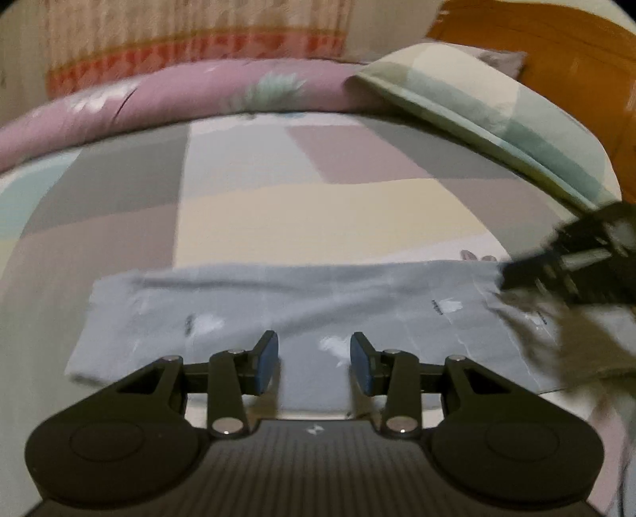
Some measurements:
### Can you see a folded grey-blue garment?
Yes.

### Quick check: how far is pixel (278, 66) from pixel (313, 24), in cm?
Somewhere around 173 centimeters.

### What depth does the camera see pixel (212, 42) at, in cm?
I'd estimate 153 centimeters.

### Find the distance between the green-and-cream pillow near (469, 107) and pixel (417, 104). (Unit: cm)
Somewhere around 11 centimeters.

### For this photo, is the patchwork bedsheet near (318, 211) or pixel (346, 337) closer to the camera?
The nearer one is pixel (346, 337).

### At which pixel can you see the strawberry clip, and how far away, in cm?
I'd need a view that shows the strawberry clip, and this one doesn't.

